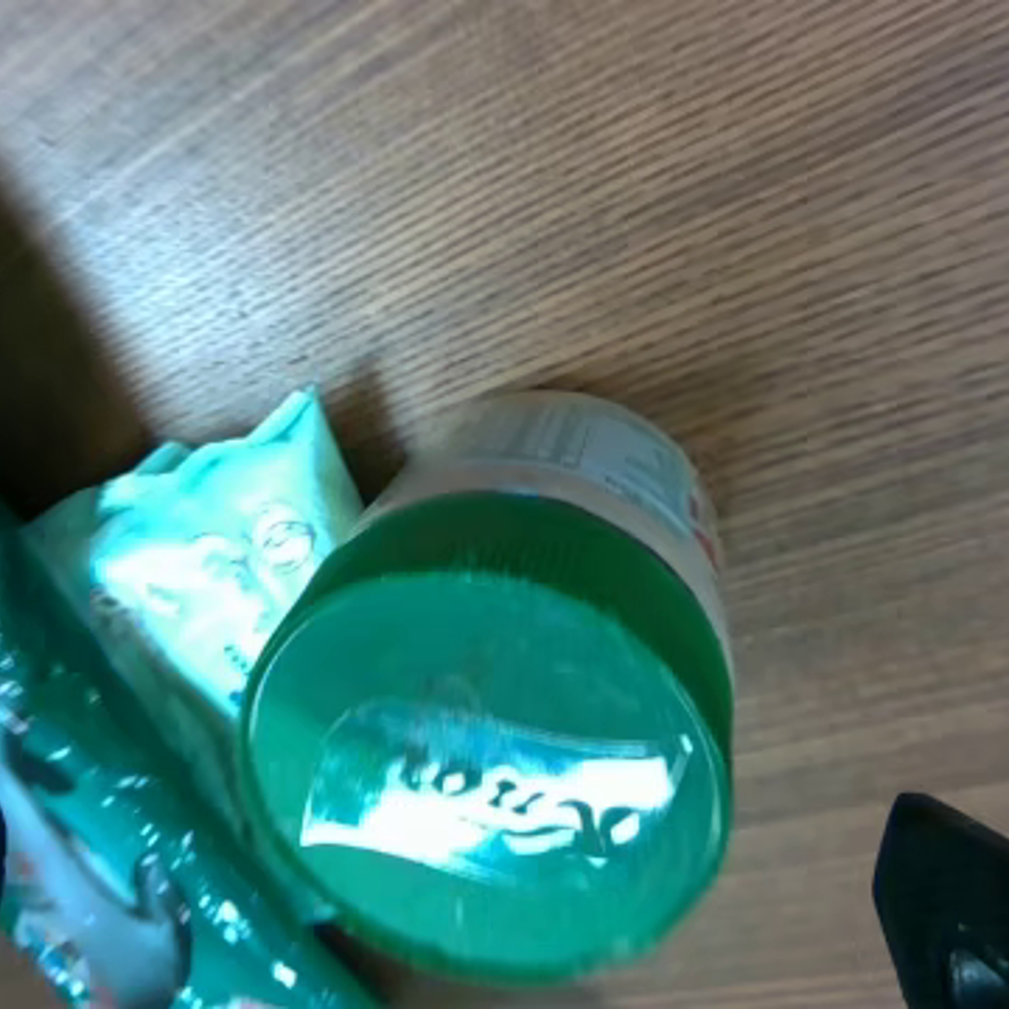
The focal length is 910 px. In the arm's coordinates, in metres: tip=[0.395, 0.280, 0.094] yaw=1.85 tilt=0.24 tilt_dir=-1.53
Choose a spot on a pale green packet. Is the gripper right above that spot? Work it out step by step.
Pale green packet: pixel (183, 547)
Spot straight below the gripper: (479, 719)
Error right in the picture ≈ -0.072 m
Error up in the picture ≈ -0.009 m (as if seen from straight overhead; perspective puts the point's pixel above the landing spot)
Picture right, in the arm's axes = (cos(yaw), sin(yaw)) = (cos(1.85), sin(1.85)) = (-0.276, 0.961)
Picture up, in the arm's axes = (-sin(yaw), cos(yaw)) = (-0.961, -0.276)
Move = error right · picture right + error up · picture up = -0.072 · (-0.276, 0.961) + (-0.009) · (-0.961, -0.276) = (0.029, -0.067) m
Goal = tip + move = (0.395, 0.280) + (0.029, -0.067) = (0.424, 0.213) m
Distance to move = √(0.029² + (-0.067)²) = 0.073 m
Lined up (within 0.02 m)? 0.073 ≥ 0.02, so no
